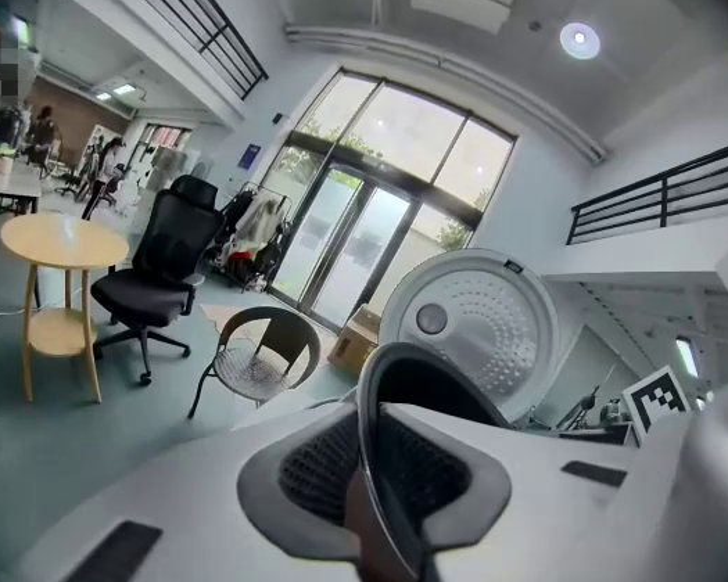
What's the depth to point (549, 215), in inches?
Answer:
120.1
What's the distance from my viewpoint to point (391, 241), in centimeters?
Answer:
376.8
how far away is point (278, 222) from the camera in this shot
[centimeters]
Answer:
367.1
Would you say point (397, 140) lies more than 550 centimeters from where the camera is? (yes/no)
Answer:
No.
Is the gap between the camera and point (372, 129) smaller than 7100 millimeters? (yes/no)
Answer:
Yes.
